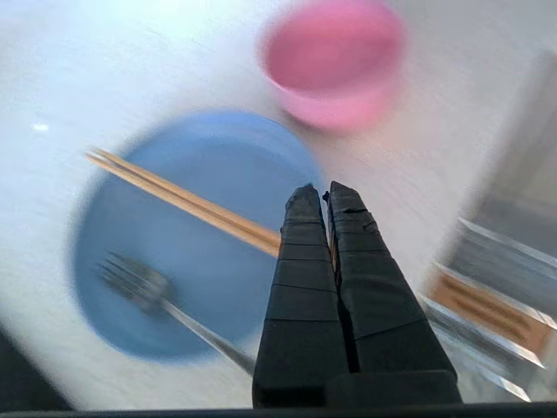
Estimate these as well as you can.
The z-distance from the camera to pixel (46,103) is 37.7 centimeters.
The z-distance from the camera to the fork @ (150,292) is 24.7 centimeters.
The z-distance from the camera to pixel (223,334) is 22.9 centimeters.
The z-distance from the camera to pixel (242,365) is 22.2 centimeters.
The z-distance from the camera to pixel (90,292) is 24.4 centimeters.
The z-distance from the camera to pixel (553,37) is 29.3 centimeters.
